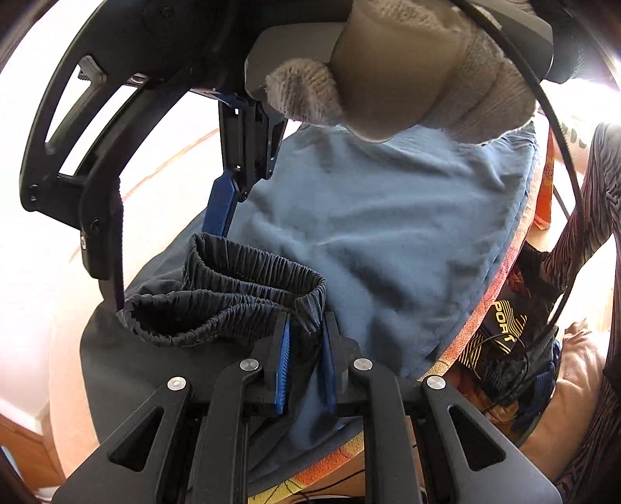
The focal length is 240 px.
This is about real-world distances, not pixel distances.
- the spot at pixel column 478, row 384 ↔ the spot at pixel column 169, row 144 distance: 33.0 inches
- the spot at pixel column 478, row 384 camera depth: 12.5 inches
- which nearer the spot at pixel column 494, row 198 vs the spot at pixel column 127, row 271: the spot at pixel column 494, row 198
